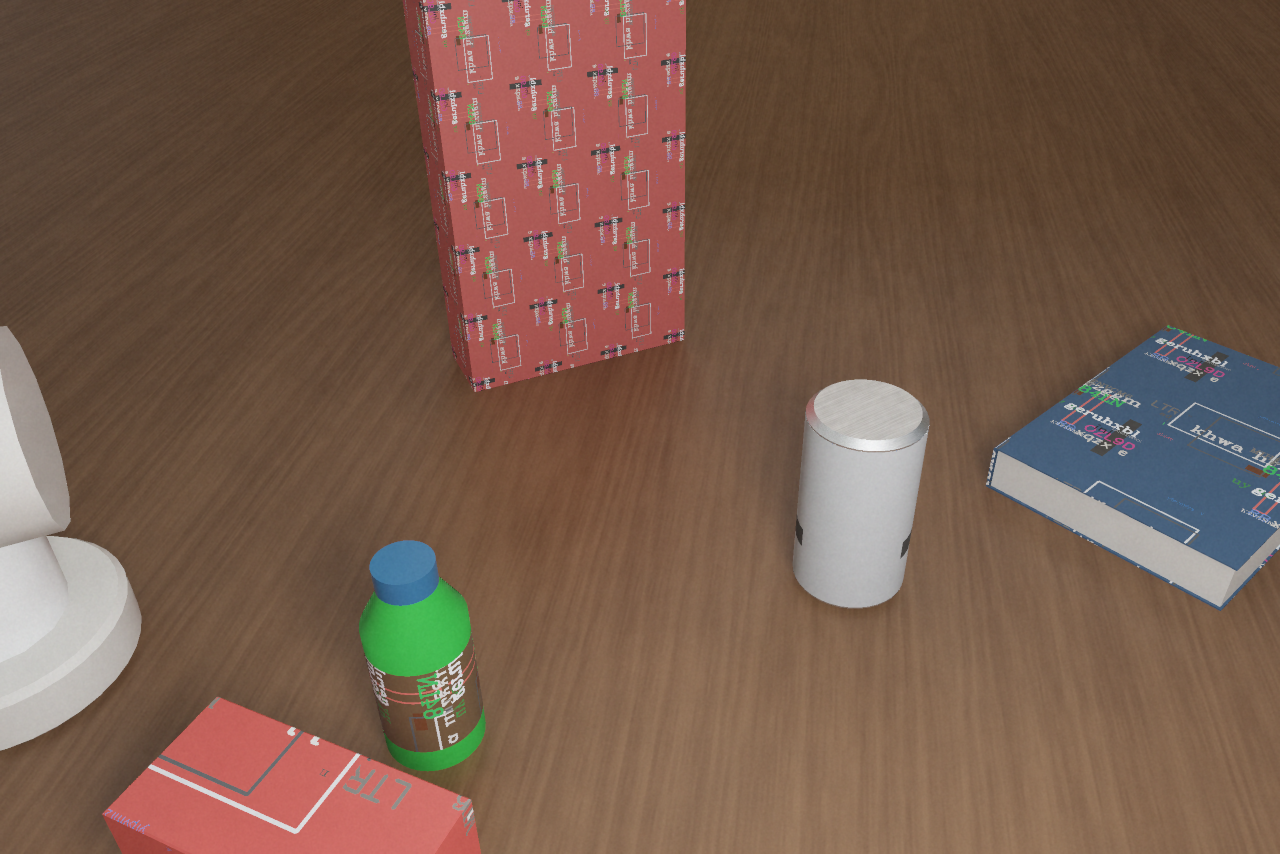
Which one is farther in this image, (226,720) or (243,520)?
(243,520)

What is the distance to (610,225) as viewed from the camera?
79.2cm

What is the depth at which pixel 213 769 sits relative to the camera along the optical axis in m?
0.448

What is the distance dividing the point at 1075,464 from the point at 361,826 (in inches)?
19.03

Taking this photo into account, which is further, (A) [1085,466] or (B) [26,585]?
(A) [1085,466]

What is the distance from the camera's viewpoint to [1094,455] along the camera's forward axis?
68.8 cm

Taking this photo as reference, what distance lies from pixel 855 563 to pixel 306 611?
321mm

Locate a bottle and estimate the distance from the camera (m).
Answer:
(421, 660), 0.495 m

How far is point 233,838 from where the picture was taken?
42.1 cm

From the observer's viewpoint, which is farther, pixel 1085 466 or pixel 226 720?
pixel 1085 466

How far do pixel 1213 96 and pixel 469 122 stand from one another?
3.464 ft

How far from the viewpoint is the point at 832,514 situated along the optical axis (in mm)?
587

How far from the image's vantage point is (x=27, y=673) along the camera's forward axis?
0.552 m

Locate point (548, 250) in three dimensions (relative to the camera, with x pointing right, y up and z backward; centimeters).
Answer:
(-6.7, 12.9, -78.1)

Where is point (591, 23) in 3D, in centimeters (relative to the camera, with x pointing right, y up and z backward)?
(-3.2, 26.5, -70.4)

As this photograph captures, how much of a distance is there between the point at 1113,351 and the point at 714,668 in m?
0.466

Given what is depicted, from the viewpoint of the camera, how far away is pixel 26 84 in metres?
1.463

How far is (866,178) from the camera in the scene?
1143mm

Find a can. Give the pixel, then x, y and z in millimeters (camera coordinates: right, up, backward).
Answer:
(858,491), at (116, -34, -571)
